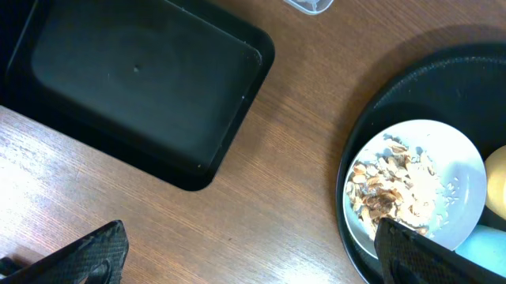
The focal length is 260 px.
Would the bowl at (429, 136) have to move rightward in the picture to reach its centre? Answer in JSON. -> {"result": "no"}
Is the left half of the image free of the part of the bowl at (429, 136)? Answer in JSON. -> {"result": "yes"}
